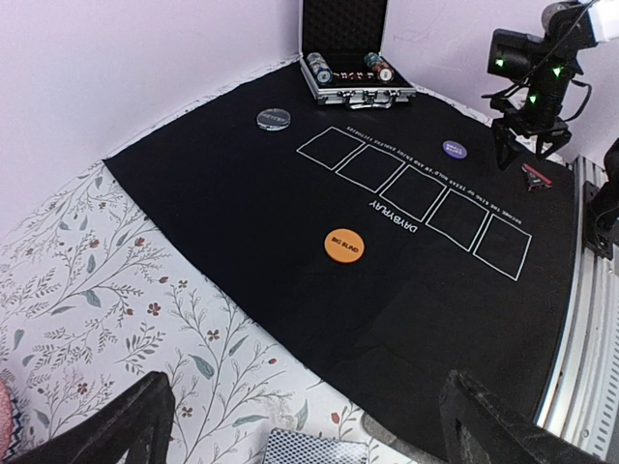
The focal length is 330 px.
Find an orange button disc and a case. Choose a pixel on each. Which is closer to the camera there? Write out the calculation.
Orange button disc: at (344, 246), depth ≈ 39.5 cm
Case: at (342, 29), depth ≈ 66.5 cm
Depths: 39.5 < 66.5
Closer to the camera: orange button disc
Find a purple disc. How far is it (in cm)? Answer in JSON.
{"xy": [452, 147], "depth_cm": 53.4}
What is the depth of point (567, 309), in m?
0.335
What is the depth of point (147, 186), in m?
0.458
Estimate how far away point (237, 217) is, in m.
0.422
